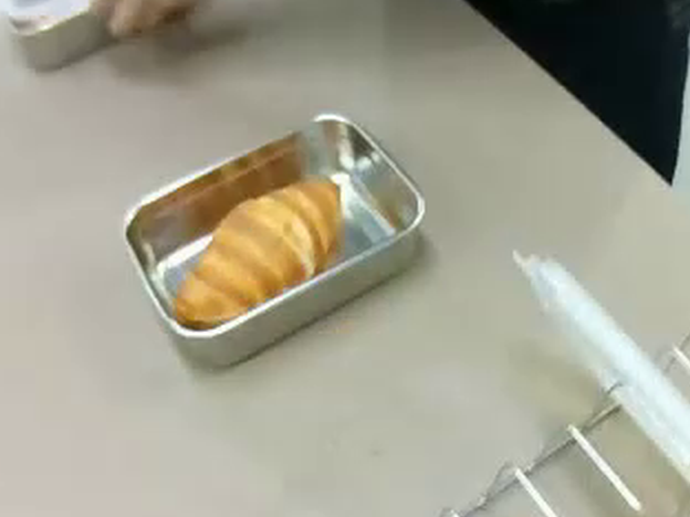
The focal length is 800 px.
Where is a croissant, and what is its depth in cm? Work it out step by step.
Position in the image: (275, 241)
Opposite edges: (177, 293), (339, 206)
Span in the image = sqrt((339 - 177)^2 + (293 - 206)^2) = 184 px
Real span: about 12.6 cm
Depth = focal length * real span / span in the image = 800 * 12.6 / 184 = 54.8 cm
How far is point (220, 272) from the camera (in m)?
0.513
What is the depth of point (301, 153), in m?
0.566
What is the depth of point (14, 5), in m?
0.689
